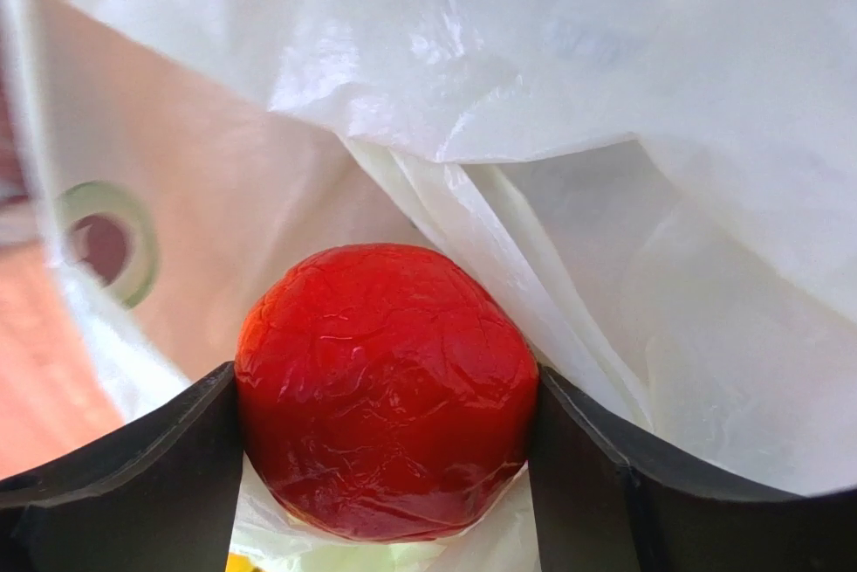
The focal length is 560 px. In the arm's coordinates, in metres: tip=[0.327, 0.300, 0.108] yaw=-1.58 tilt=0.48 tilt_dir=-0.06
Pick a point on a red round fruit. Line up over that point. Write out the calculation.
Red round fruit: pixel (388, 369)
Spot straight below the gripper: (381, 377)
Gap right in the image ≈ 0.002 m
Gap up in the image ≈ 0.019 m
Image right, in the arm's axes = (cos(yaw), sin(yaw)) = (cos(-1.58), sin(-1.58)) = (-0.009, -1.000)
Image up, in the arm's axes = (-sin(yaw), cos(yaw)) = (1.000, -0.009)
Move = gap right × image right + gap up × image up = 0.002 × (-0.009, -1.000) + 0.019 × (1.000, -0.009) = (0.019, -0.002) m
New position = tip + move = (0.327, 0.300) + (0.019, -0.002) = (0.346, 0.298) m
Distance to move = √(0.019² + (-0.002)²) = 0.019 m
Already lined up (within 0.02 m)? 0.019 < 0.02, so yes
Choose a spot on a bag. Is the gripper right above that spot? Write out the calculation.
Bag: pixel (723, 315)
Spot straight below the gripper: (381, 377)
Gap right in the image ≈ 0.117 m
Gap up in the image ≈ -0.003 m
Image right, in the arm's axes = (cos(yaw), sin(yaw)) = (cos(-1.58), sin(-1.58)) = (-0.009, -1.000)
Image up, in the arm's axes = (-sin(yaw), cos(yaw)) = (1.000, -0.009)
Move = gap right × image right + gap up × image up = 0.117 × (-0.009, -1.000) + (-0.003) × (1.000, -0.009) = (-0.004, -0.117) m
New position = tip + move = (0.327, 0.300) + (-0.004, -0.117) = (0.323, 0.183) m
Distance to move = √((-0.004)² + (-0.117)²) = 0.117 m
Lined up (within 0.02 m)? 0.117 ≥ 0.02, so no
